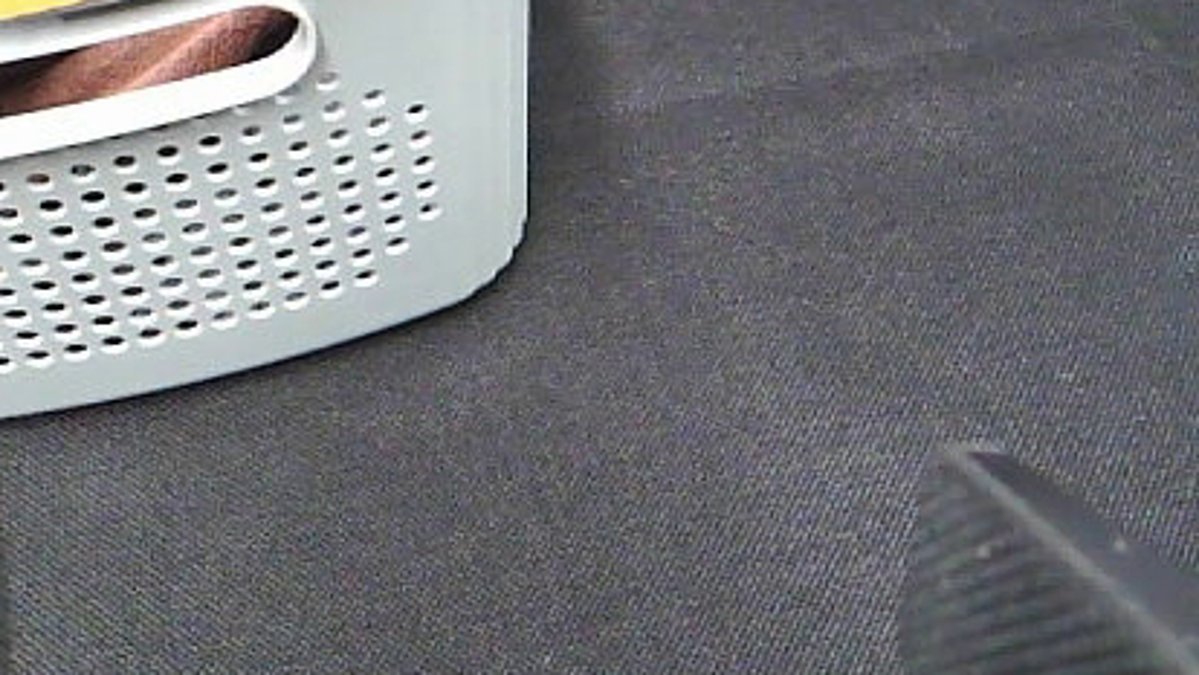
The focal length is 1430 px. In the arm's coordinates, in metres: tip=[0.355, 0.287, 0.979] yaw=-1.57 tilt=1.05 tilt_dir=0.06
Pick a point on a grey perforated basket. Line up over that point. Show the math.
Grey perforated basket: at (143, 247)
Where the gripper would land: below the picture
Offset right in the picture: about -0.092 m
Offset up in the picture: about 0.167 m
Picture right, in the arm's axes = (cos(yaw), sin(yaw)) = (cos(-1.57), sin(-1.57)) = (0.001, -1.000)
Picture up, in the arm's axes = (-sin(yaw), cos(yaw)) = (1.000, 0.001)
Move = offset right * picture right + offset up * picture up = -0.092 * (0.001, -1.000) + 0.167 * (1.000, 0.001) = (0.167, 0.092) m
Target = tip + move = (0.355, 0.287) + (0.167, 0.092) = (0.522, 0.379) m
Length of the move = sqrt(0.167^2 + 0.092^2) = 0.191 m
Lined up before moving (within 0.02 m)? 0.191 >= 0.02, so no
